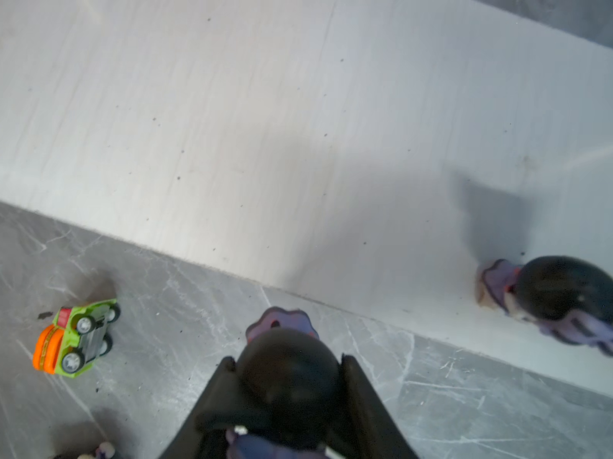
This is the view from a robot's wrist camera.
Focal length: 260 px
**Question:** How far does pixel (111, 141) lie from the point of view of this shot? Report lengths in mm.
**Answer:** 135 millimetres

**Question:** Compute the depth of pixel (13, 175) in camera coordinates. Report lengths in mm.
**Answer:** 128 millimetres

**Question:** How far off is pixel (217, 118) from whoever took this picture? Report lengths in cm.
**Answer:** 14.3 centimetres

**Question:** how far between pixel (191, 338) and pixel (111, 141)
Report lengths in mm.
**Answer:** 141 millimetres

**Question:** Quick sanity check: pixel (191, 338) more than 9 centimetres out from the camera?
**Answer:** yes

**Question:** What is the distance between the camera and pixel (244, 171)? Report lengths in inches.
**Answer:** 5.7 inches

